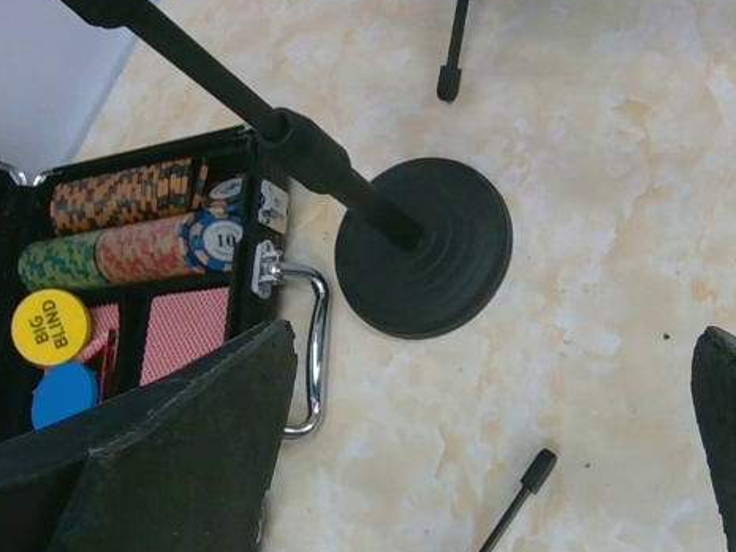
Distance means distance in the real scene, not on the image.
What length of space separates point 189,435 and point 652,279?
29.0cm

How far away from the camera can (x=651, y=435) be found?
316mm

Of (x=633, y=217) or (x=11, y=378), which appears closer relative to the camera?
(x=633, y=217)

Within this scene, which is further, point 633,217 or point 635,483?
point 633,217

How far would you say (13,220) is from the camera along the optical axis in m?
0.535

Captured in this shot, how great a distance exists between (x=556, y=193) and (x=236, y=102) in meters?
0.194

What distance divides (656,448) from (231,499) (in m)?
0.254

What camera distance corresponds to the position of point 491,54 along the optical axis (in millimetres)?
428

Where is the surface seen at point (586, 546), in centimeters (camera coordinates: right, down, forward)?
(10.5, 13.0, 31.7)

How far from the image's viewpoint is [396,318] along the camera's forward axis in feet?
1.273

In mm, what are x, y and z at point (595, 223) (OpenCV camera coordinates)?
(126, -29, 361)

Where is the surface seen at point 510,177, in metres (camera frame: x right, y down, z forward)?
(0.085, -0.058, 0.395)

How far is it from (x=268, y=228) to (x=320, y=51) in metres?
0.151

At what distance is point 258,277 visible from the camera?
16.40 inches

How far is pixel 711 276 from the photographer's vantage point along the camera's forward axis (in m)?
0.322

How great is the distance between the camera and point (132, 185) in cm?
48.4

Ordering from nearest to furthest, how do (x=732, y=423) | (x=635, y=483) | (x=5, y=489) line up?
(x=5, y=489), (x=732, y=423), (x=635, y=483)

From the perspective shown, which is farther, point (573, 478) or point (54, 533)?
point (573, 478)

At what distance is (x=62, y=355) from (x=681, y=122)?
416mm

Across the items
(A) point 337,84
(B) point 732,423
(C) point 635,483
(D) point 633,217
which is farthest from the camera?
(A) point 337,84

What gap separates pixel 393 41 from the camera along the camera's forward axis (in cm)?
47.1

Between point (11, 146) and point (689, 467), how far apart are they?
1.813ft

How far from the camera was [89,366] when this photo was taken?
0.485 metres
